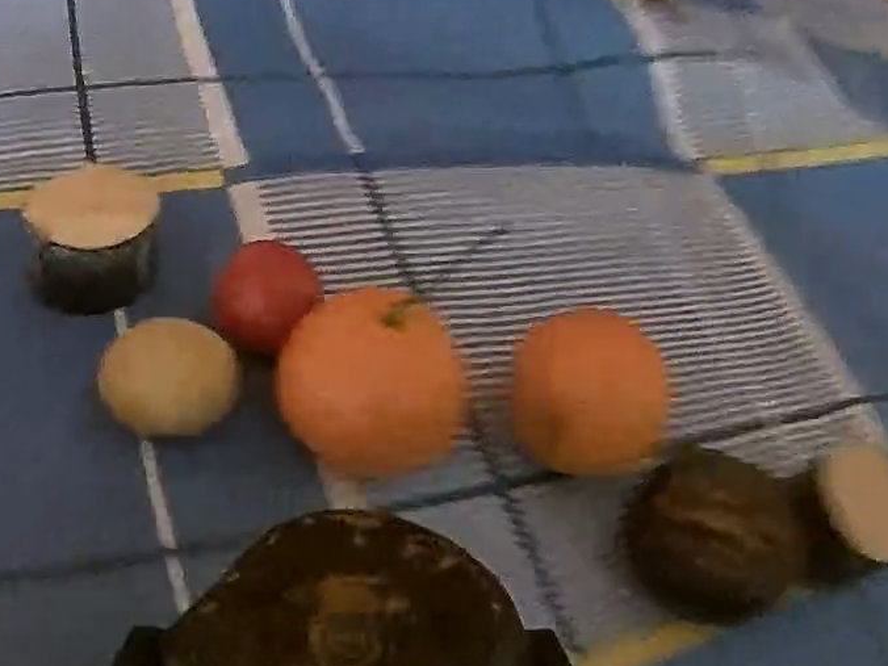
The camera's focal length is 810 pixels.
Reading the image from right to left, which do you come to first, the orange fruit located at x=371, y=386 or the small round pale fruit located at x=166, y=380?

the orange fruit

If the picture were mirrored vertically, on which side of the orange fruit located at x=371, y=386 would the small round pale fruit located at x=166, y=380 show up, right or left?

left

